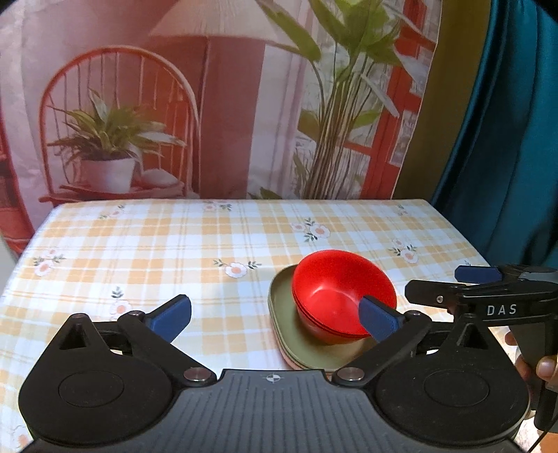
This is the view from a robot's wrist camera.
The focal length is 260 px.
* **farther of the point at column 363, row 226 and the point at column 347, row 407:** point at column 363, row 226
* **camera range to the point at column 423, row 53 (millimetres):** 418
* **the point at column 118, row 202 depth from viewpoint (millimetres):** 464
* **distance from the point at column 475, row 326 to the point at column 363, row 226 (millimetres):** 445
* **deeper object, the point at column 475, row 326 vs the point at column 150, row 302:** point at column 150, row 302
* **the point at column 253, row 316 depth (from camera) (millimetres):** 309
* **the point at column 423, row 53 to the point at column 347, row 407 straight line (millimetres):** 679
